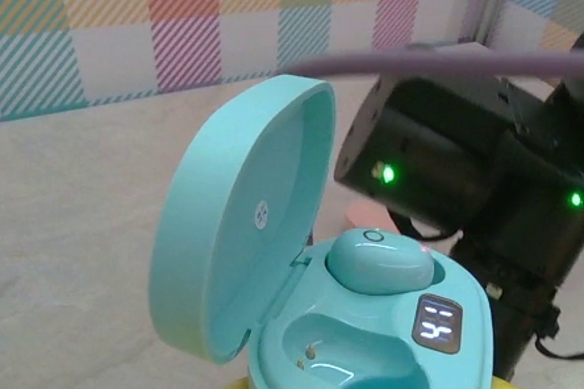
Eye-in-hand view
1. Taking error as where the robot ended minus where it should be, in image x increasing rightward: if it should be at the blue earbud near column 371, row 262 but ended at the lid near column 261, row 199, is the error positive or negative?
Negative.
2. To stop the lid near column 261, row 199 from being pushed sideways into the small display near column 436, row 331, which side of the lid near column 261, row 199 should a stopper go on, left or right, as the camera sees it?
Right.
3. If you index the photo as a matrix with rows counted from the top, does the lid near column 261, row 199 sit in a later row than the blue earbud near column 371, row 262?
No.
